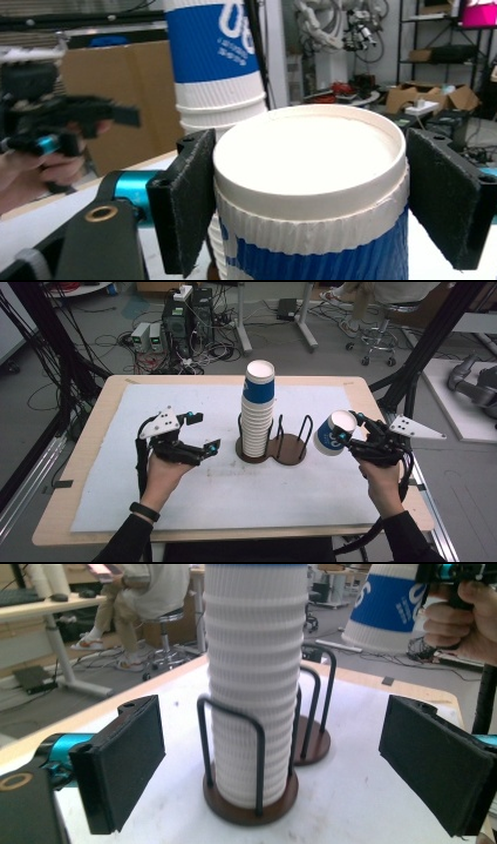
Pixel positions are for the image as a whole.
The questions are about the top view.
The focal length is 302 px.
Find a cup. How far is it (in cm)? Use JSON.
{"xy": [314, 229], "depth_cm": 7.1}
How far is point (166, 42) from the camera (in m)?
1.898
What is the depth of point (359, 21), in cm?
305.8
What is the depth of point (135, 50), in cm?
179.5
